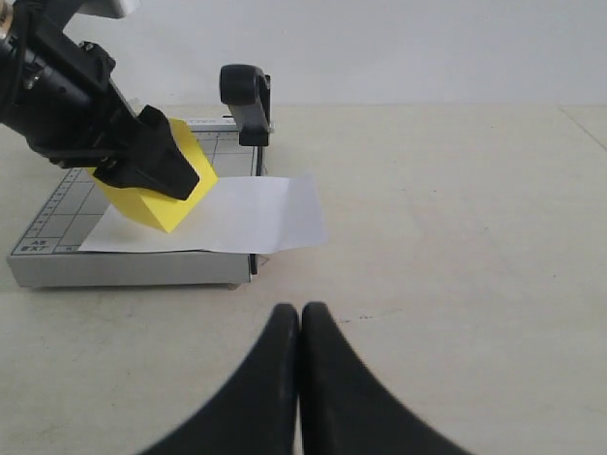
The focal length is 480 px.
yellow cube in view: yes
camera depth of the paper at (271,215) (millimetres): 399
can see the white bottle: no
